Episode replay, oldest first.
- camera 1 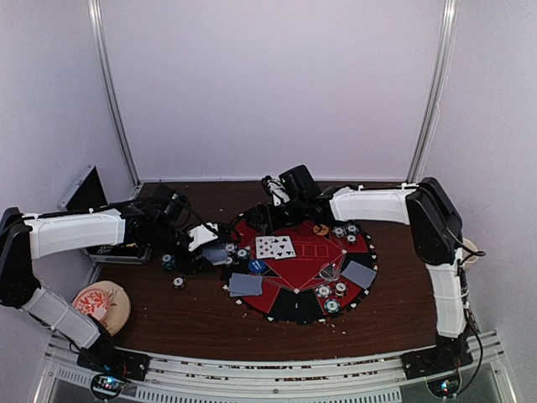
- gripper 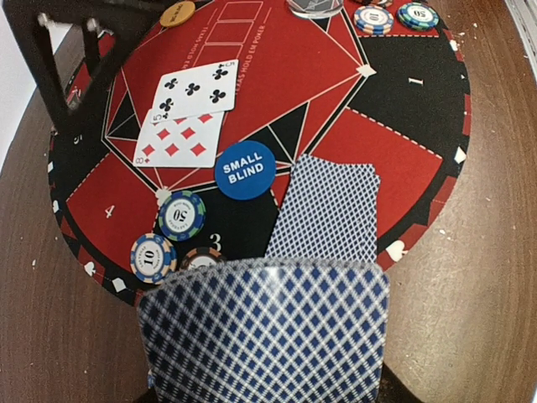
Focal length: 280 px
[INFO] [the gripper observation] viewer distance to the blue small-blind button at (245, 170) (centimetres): 21.2
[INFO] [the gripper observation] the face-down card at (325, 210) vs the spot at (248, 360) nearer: spot at (248, 360)
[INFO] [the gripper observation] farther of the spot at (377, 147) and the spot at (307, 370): spot at (377, 147)
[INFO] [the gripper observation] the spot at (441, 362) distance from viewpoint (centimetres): 16.2
